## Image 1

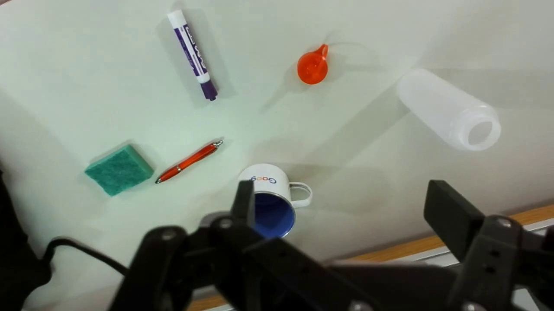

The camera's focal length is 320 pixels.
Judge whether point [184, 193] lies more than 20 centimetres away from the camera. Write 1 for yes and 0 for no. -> 1
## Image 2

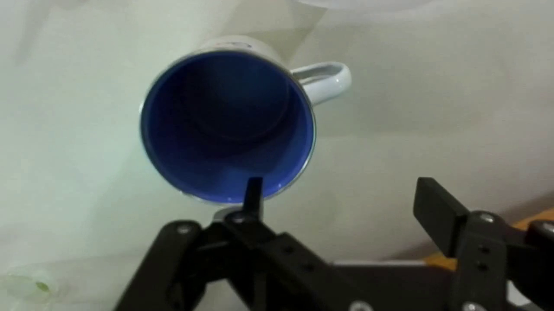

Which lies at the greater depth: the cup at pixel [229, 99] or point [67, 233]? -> point [67, 233]
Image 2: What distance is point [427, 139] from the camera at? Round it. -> Approximately 28 centimetres.
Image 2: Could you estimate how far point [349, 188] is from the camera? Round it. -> Close to 30 centimetres.
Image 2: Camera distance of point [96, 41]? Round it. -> About 22 centimetres.
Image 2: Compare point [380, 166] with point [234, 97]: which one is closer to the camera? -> Looks like point [234, 97].
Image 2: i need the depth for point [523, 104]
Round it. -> About 27 centimetres from the camera.
